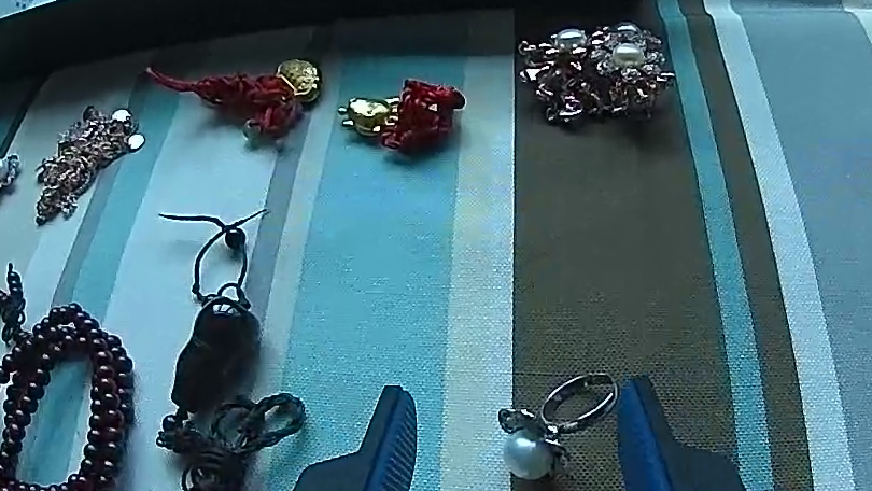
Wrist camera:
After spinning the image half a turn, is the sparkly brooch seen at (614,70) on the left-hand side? yes
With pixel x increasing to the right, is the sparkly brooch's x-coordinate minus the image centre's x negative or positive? positive
